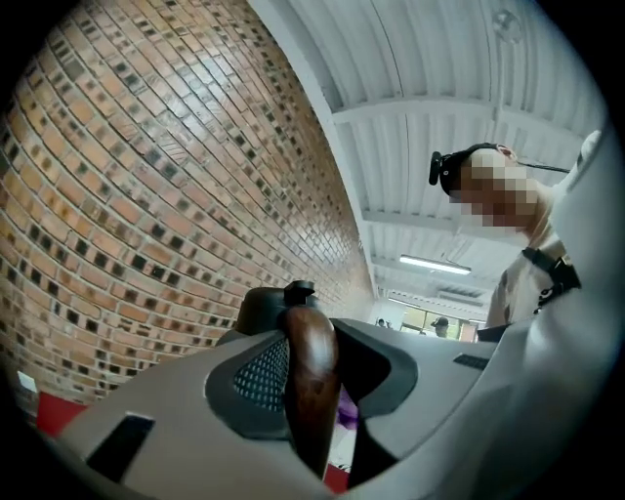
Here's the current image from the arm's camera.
### What is the distance between the camera and the spot at pixel <315, 353>? Measure in m.
0.08 m

### Which of these two is further from the camera: the spot at pixel <365, 346>, the spot at pixel <377, 227>?
the spot at pixel <377, 227>

### Can you measure the spot at pixel <315, 353> to the spot at pixel <377, 227>? Measure in m.
2.84 m

### Determine the distance from the spot at pixel <365, 346> to the spot at pixel <401, 275>. Measure in m.
4.84 m

